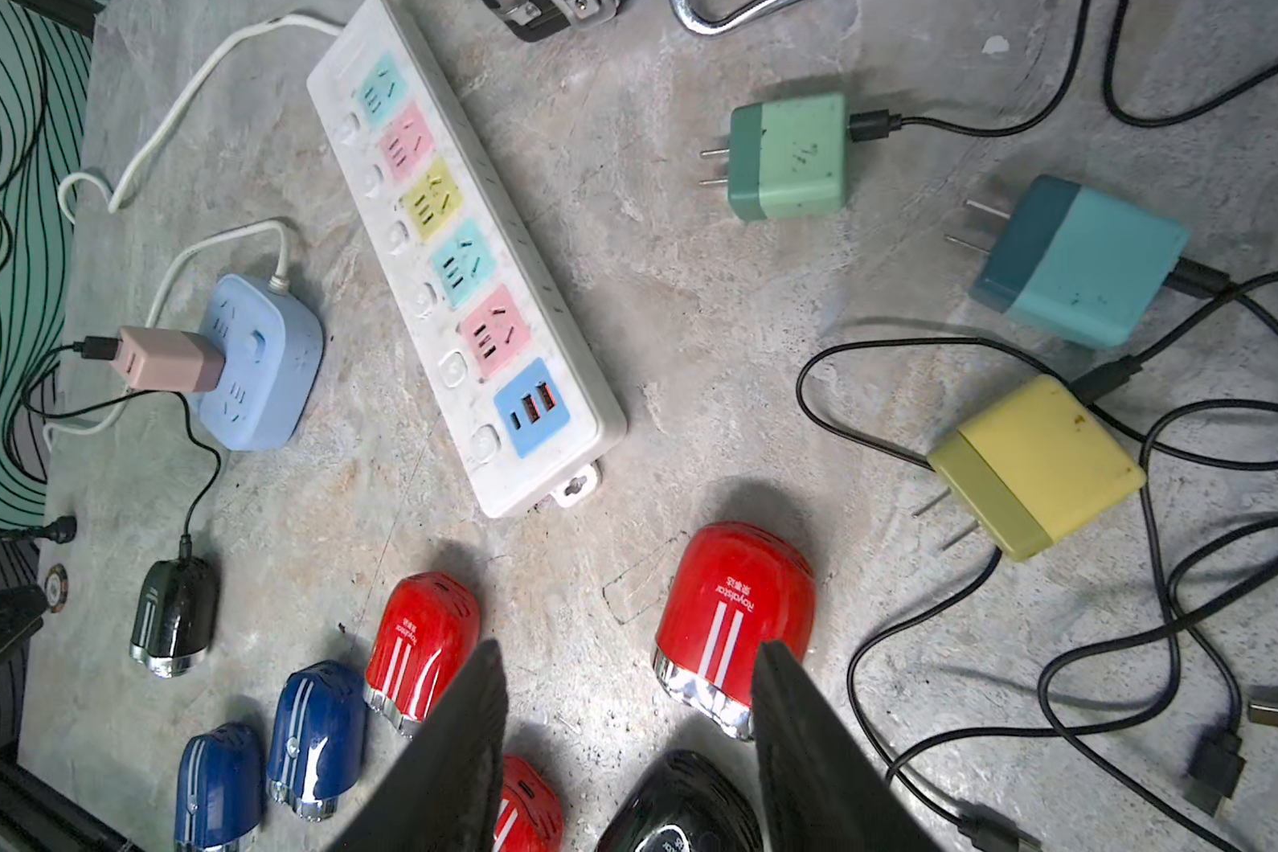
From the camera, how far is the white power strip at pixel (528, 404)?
I'd say 25.9 centimetres.
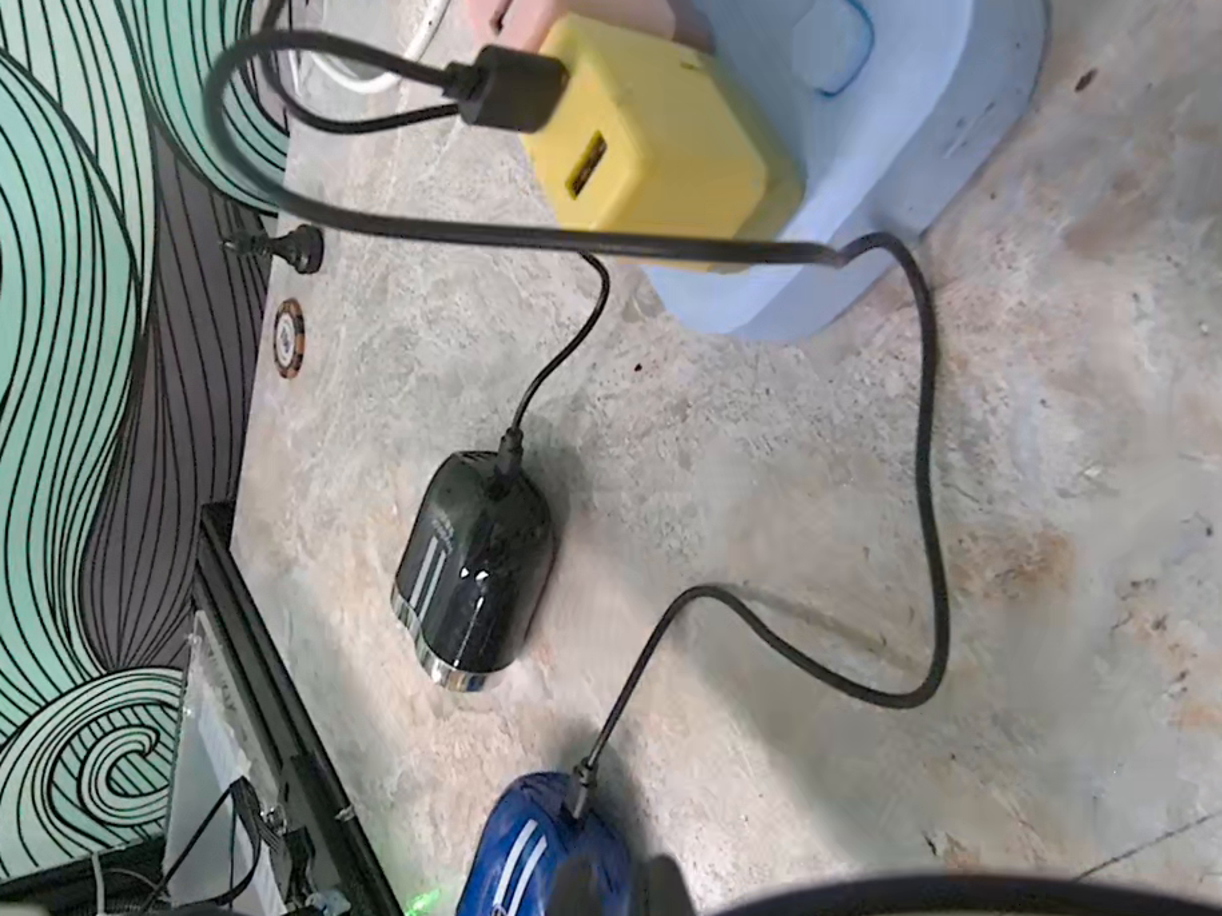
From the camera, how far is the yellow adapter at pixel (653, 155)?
I'd say 15.8 centimetres.
